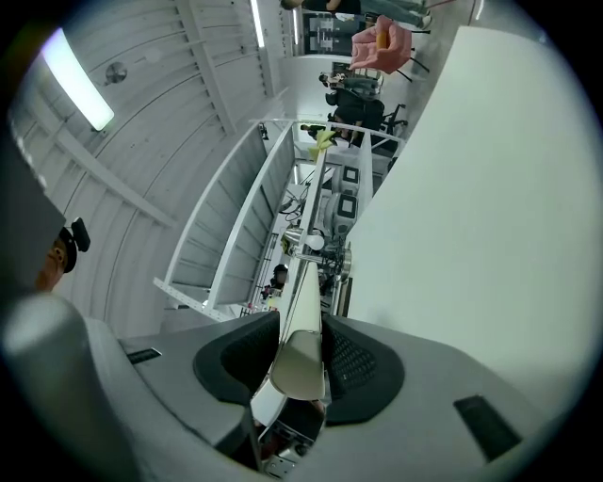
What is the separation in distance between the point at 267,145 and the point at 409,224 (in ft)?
6.773

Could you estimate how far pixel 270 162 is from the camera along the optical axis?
103.0 cm

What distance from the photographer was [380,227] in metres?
0.324

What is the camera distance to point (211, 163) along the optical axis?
75.65 inches

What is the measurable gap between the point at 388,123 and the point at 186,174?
2884 mm

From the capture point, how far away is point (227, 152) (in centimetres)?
215.0

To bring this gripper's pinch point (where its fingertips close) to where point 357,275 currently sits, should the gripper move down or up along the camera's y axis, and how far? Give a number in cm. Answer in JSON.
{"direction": "down", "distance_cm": 5.7}

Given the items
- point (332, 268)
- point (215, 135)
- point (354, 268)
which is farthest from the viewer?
point (215, 135)

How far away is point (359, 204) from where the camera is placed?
1041 millimetres

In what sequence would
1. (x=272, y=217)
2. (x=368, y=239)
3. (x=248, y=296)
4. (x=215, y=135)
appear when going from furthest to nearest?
(x=215, y=135) → (x=272, y=217) → (x=248, y=296) → (x=368, y=239)

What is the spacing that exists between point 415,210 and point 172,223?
85.06 inches

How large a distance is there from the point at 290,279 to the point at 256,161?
1539 mm

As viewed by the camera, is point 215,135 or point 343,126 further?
point 215,135

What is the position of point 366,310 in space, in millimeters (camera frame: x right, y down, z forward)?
(150, 162, 293)

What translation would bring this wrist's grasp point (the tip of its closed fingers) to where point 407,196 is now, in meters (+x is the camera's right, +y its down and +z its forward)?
(0.197, -0.133, 0.110)

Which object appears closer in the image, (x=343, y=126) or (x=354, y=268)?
(x=354, y=268)

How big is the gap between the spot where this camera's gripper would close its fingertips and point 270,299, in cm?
94.1

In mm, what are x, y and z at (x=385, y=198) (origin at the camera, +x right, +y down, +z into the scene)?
(205, -104, 312)

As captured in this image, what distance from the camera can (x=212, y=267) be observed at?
122.6cm

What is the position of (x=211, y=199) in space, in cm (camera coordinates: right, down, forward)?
(-75.4, -34.6, 104.5)

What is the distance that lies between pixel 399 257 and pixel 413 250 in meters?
0.037

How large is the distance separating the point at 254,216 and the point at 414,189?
1065mm

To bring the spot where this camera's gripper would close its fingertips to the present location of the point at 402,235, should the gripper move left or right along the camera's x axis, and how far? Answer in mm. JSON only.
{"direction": "right", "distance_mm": 183}

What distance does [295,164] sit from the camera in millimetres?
1837

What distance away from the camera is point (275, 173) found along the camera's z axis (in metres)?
1.252

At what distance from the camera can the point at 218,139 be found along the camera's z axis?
188.7 centimetres

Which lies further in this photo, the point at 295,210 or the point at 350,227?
the point at 295,210
